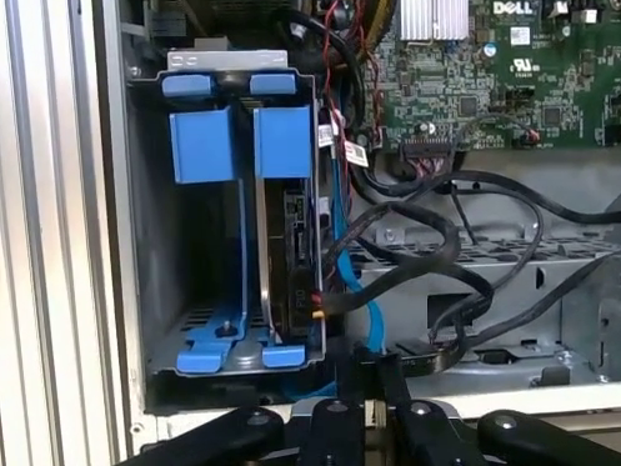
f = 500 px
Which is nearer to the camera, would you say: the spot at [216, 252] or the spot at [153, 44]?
Closer: the spot at [153, 44]
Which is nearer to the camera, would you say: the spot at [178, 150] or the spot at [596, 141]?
Closer: the spot at [178, 150]
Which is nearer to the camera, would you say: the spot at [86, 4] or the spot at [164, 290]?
Closer: the spot at [164, 290]
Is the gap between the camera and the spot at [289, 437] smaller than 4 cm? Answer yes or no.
No
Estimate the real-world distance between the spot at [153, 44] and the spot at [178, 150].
Roughly 4.7 cm.
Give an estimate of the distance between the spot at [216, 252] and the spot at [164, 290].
I'd say 10.4 cm.
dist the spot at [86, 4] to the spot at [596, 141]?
They're about 35.3 cm apart.
